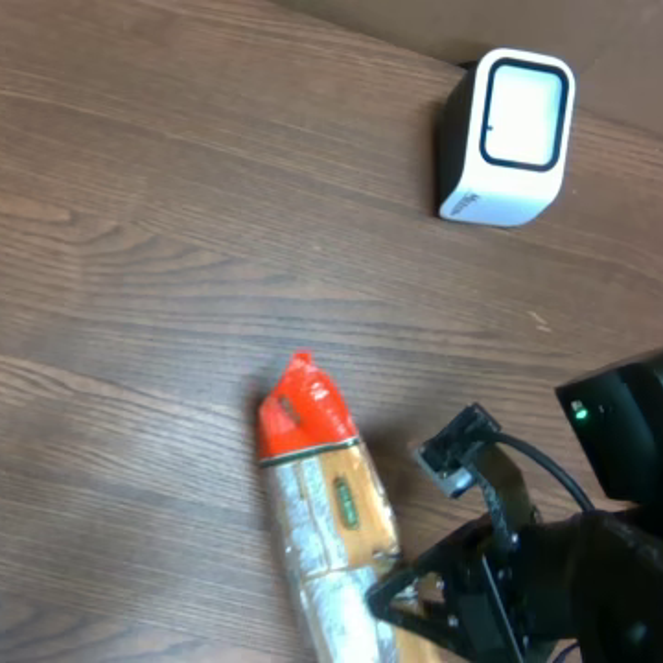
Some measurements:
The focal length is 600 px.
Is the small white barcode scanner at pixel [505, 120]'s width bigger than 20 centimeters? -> No
